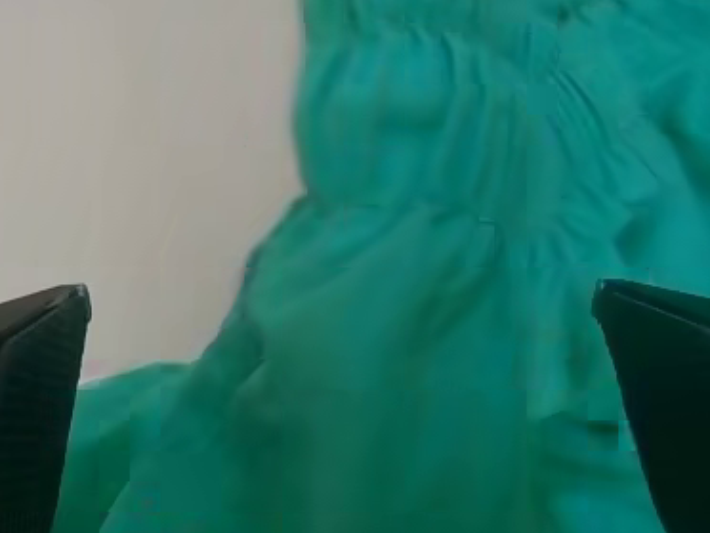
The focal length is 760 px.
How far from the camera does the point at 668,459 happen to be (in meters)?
0.091

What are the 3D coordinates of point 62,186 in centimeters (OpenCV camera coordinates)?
(-11.9, -3.2, 29.9)

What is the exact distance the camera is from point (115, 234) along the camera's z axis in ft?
0.901

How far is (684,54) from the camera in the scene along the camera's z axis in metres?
0.211

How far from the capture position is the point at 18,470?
0.075 m

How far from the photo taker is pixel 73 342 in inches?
3.78

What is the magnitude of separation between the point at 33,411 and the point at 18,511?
0.011 meters

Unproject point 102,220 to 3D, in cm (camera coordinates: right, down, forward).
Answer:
(-9.6, -1.7, 28.1)

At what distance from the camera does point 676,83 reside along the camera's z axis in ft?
0.671

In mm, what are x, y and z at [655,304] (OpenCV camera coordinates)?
(36, 5, 95)

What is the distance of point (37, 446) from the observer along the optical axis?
0.266ft

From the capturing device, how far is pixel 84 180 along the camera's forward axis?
0.968ft

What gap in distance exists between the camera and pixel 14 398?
0.075 m
